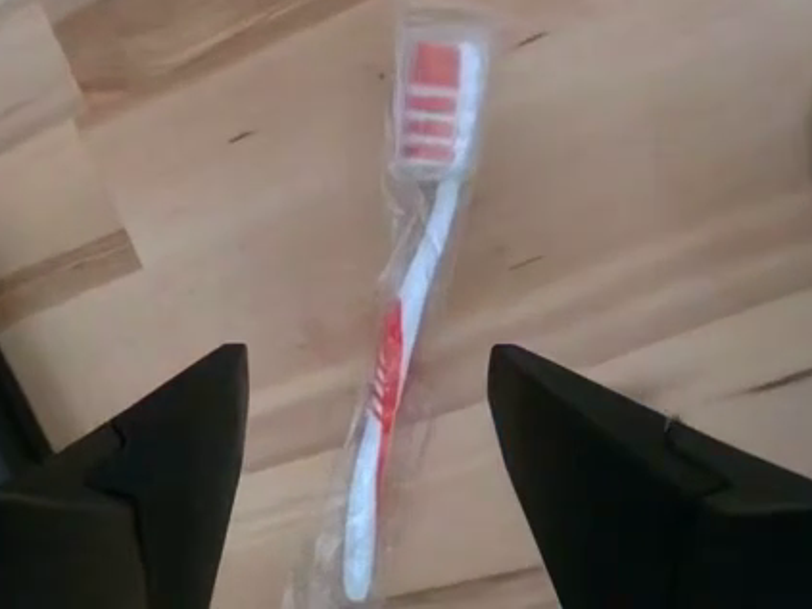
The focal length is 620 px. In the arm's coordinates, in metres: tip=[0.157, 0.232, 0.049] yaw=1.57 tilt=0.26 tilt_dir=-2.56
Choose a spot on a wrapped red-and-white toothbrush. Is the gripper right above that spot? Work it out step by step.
Wrapped red-and-white toothbrush: at (404, 302)
Spot straight below the gripper: (388, 308)
Error right in the image ≈ 0.004 m
Error up in the image ≈ 0.002 m
Image right, in the arm's axes = (cos(yaw), sin(yaw)) = (cos(1.57), sin(1.57)) = (0.001, 1.000)
Image up, in the arm's axes = (-sin(yaw), cos(yaw)) = (-1.000, 0.001)
Move = error right × image right + error up × image up = 0.004 × (0.001, 1.000) + 0.002 × (-1.000, 0.001) = (-0.002, 0.004) m
Goal = tip + move = (0.157, 0.232) + (-0.002, 0.004) = (0.155, 0.236) m
Length of the move = √((-0.002)² + 0.004²) = 0.004 m
Lined up (within 0.02 m)? 0.004 < 0.02, so yes
